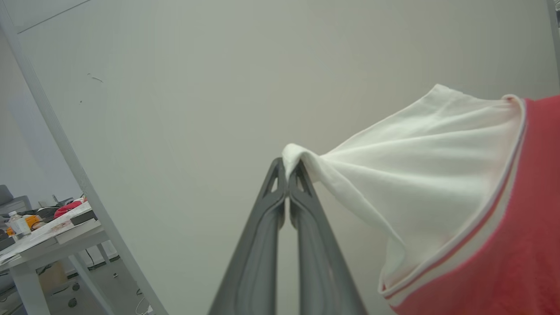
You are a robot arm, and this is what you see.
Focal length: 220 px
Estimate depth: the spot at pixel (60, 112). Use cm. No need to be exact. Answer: 27cm
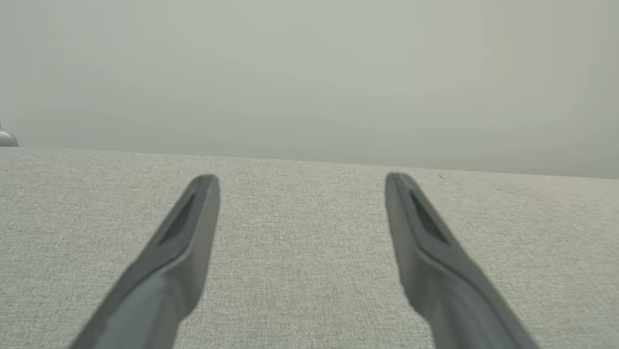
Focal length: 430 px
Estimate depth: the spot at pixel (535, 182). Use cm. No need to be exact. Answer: 54cm
